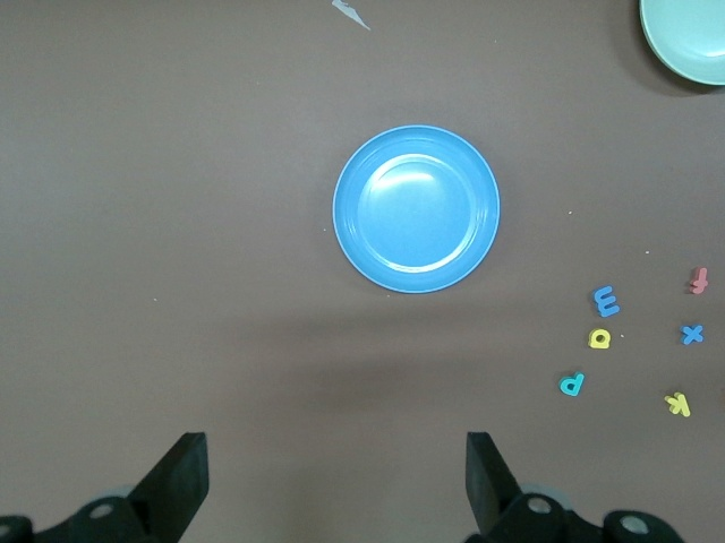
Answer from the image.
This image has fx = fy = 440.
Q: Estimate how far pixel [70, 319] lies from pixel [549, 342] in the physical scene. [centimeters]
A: Looks like 62.7 cm.
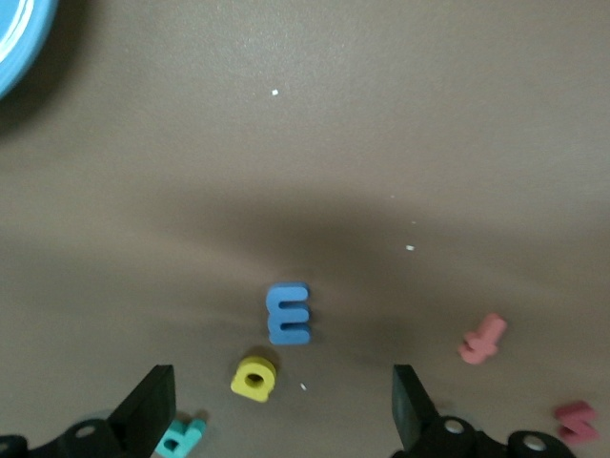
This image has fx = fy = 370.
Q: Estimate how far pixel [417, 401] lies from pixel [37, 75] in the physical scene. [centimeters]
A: Looks like 22.5 cm.
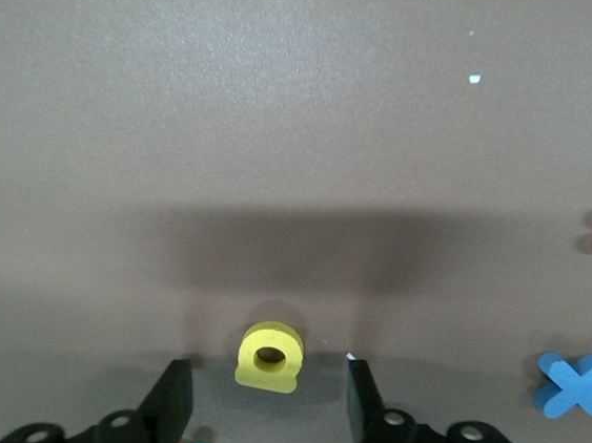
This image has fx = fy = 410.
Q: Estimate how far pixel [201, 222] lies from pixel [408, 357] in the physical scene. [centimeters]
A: Looks like 9.4 cm.
